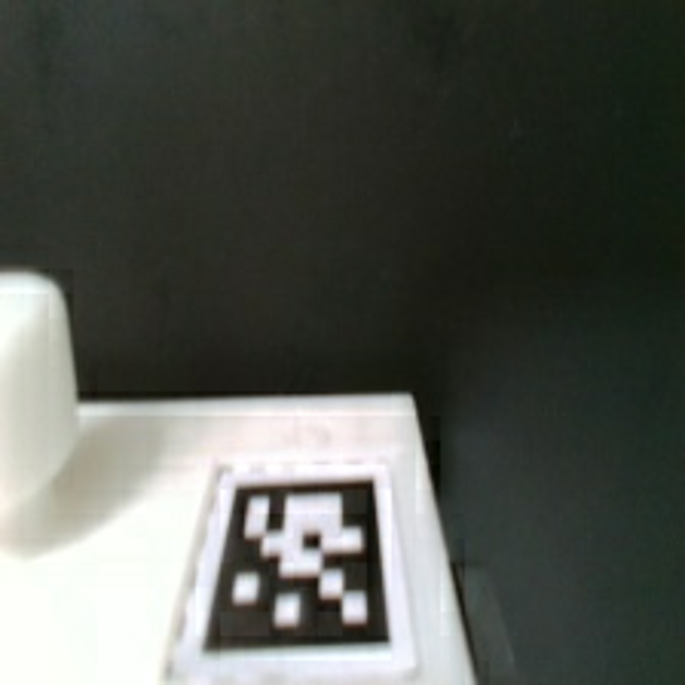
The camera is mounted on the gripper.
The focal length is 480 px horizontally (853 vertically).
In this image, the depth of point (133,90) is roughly 8 cm.
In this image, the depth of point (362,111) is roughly 9 cm.
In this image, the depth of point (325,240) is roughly 9 cm.
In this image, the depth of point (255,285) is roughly 9 cm.
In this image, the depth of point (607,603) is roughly 10 cm.
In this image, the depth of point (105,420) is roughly 9 cm.
